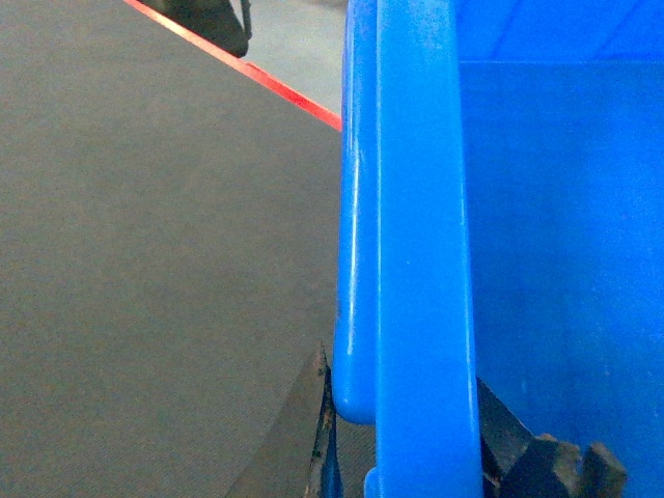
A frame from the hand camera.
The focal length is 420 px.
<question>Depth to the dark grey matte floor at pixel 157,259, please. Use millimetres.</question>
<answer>roughly 423 millimeters</answer>
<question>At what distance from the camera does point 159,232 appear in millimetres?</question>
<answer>roughly 452 millimeters</answer>
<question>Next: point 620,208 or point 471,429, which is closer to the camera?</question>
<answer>point 471,429</answer>
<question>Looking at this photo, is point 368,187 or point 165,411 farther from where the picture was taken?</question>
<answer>point 165,411</answer>
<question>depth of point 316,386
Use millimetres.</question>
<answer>roughly 82 millimeters</answer>
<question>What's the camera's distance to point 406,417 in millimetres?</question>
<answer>roughly 63 millimeters</answer>
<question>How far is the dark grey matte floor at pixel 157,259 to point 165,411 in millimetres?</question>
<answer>roughly 162 millimeters</answer>
